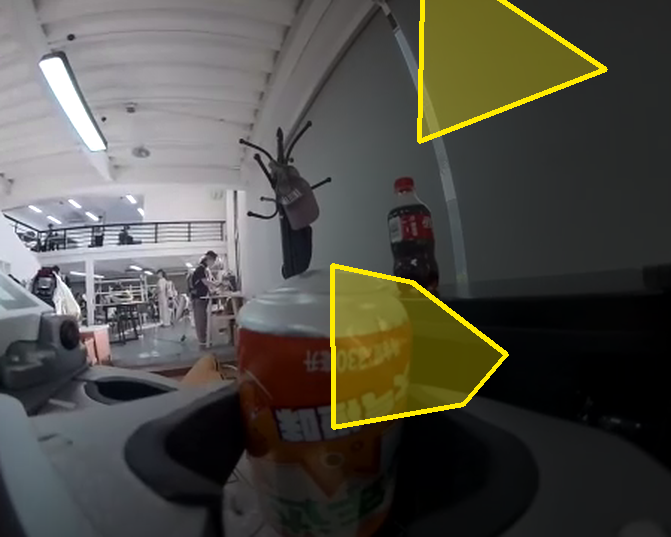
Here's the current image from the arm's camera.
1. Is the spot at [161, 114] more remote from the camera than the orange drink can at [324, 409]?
Yes
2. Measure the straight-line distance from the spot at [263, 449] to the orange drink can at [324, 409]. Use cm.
3.0
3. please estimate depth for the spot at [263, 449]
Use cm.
5.9
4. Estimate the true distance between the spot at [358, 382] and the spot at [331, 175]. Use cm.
151.2
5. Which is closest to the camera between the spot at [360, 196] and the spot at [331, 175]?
spot at [360, 196]
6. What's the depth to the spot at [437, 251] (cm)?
80.4
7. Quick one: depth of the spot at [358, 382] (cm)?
5.6
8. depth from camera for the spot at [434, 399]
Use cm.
6.7
